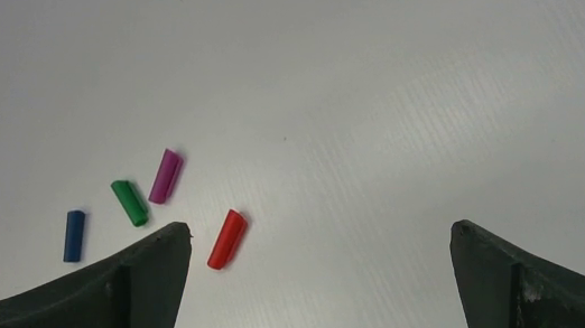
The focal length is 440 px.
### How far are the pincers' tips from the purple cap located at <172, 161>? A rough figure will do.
Roughly 21 centimetres

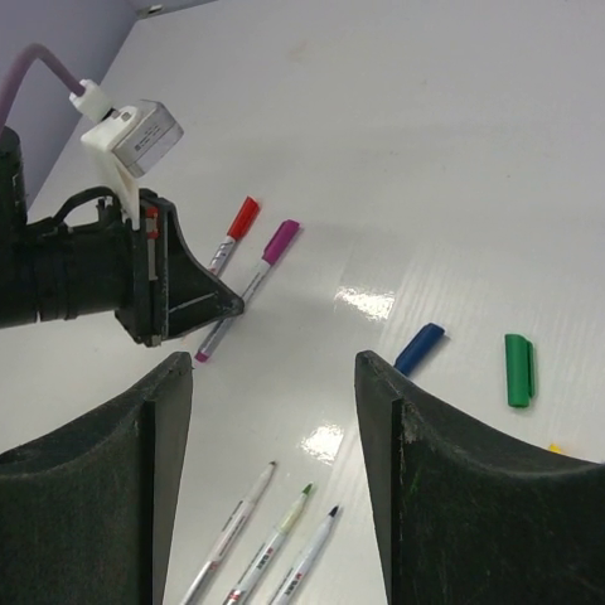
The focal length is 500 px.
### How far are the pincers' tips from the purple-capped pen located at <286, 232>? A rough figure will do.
Roughly 28 centimetres

